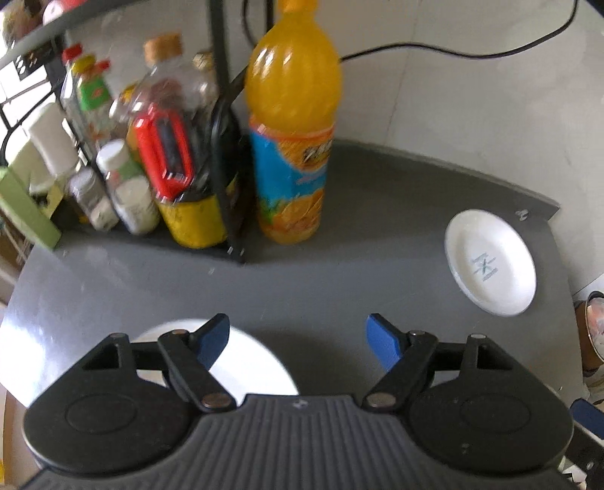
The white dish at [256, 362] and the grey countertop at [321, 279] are 131 mm apart.
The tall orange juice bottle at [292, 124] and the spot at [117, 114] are 193 mm apart.
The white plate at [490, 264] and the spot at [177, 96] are 452 mm apart.
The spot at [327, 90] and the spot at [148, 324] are 316 mm apart.
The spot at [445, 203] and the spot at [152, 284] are 459 mm apart.
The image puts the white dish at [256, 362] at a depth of 255 mm.
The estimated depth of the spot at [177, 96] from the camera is 197 mm.
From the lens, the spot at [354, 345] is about 298 mm away.
